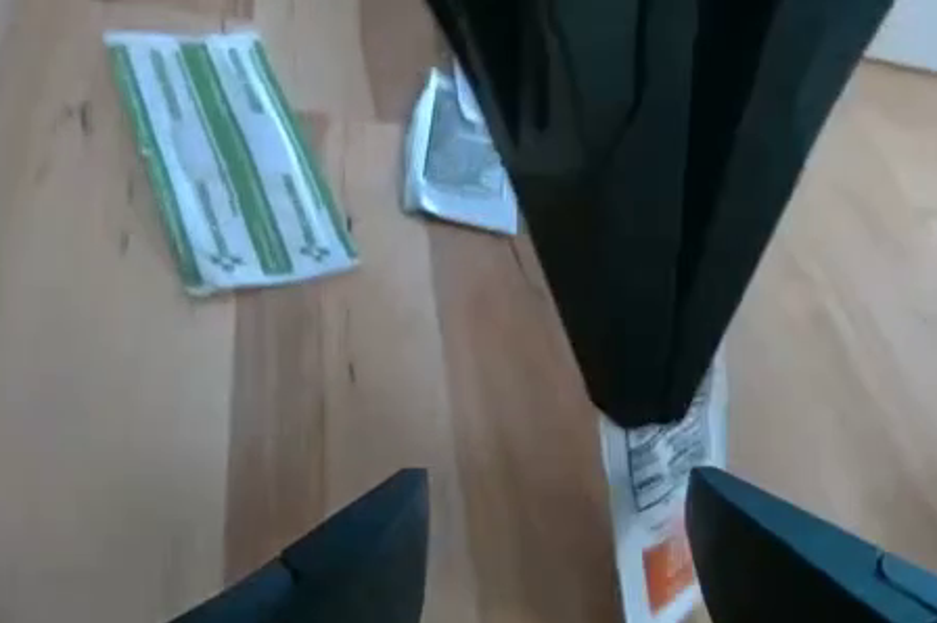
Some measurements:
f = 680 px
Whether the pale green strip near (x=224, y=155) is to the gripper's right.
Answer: no
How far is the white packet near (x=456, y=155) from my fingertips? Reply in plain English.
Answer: Straight-line range from the fingertips to the white packet near (x=456, y=155): 115 mm.
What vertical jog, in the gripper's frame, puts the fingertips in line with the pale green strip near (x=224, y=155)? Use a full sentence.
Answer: For the arm to point straight at the pale green strip near (x=224, y=155), its up/down shift in the gripper frame is 48 mm up.
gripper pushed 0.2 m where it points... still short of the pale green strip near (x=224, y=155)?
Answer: no
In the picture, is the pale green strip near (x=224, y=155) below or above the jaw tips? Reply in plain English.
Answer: In the picture, the pale green strip near (x=224, y=155) is above the jaw tips.
